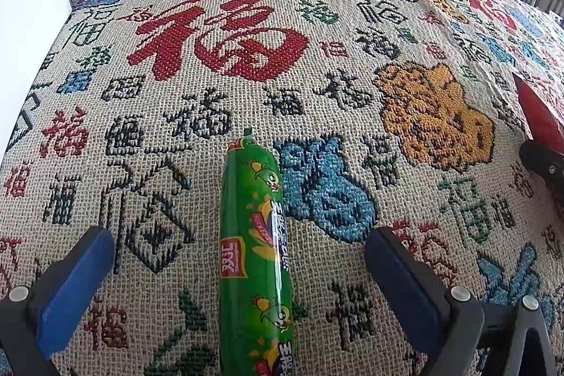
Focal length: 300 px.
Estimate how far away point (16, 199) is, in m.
0.12
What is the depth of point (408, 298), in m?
0.07
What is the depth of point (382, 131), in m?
0.14
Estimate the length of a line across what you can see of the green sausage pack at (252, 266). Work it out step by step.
Real span ≈ 2.2 cm
Edge pixels: (219, 267), (289, 266)
Span in pixels = √((289 − 219)² + (267 − 266)²) = 70 px
